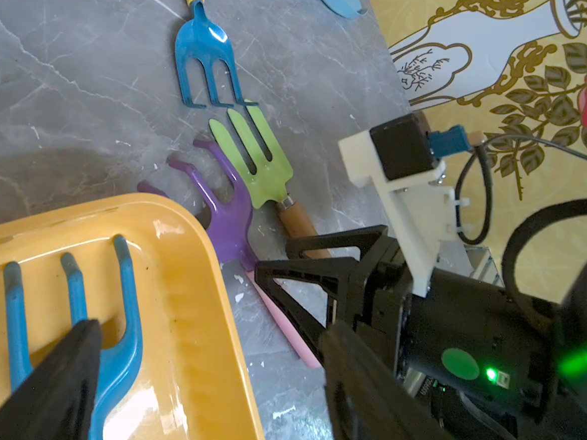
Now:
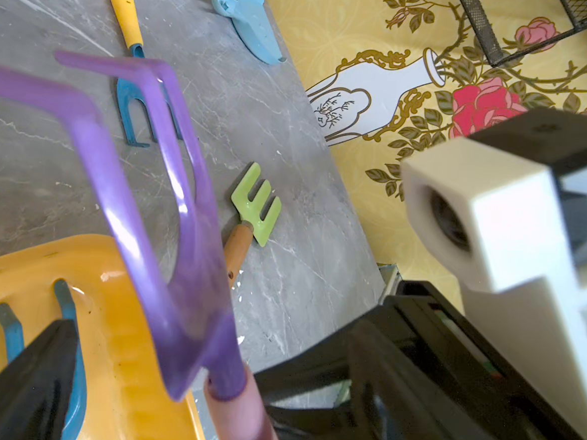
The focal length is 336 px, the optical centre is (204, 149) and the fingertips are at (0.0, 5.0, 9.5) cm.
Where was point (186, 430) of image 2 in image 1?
[236, 391]
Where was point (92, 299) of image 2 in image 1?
[150, 256]
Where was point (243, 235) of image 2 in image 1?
[307, 204]
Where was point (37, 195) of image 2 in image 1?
[98, 153]
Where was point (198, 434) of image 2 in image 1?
[249, 399]
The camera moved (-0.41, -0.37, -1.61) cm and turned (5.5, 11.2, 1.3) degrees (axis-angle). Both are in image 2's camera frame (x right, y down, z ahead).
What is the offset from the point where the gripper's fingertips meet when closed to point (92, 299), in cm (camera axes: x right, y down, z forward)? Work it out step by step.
Match in image 1: (150, 256)
Lens distortion: small, but non-square pixels can throw off triangulation
Depth ~ 24.0 cm
Right of the camera ~ -8.0 cm
Down from the camera ~ 10.1 cm
Offset = (right, down, depth) - fingertips = (-8.0, 10.1, 24.0) - (0.0, 5.0, 9.5) = (-8.0, 5.1, 14.5) cm
Between the fingers? no
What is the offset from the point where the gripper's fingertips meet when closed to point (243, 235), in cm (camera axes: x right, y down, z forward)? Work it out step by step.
Match in image 1: (307, 204)
Lens distortion: small
Without the rotation = (307, 204) rotated by (-5.5, -11.2, -1.3) degrees = (241, 233)
Parallax in x = 241 - 243 = -2 px, too small to triangulate
Depth ~ 35.5 cm
Right of the camera ~ 4.1 cm
Down from the camera ~ 8.5 cm
Offset = (right, down, depth) - fingertips = (4.1, 8.5, 35.5) - (0.0, 5.0, 9.5) = (4.1, 3.5, 26.0) cm
Between the fingers? no
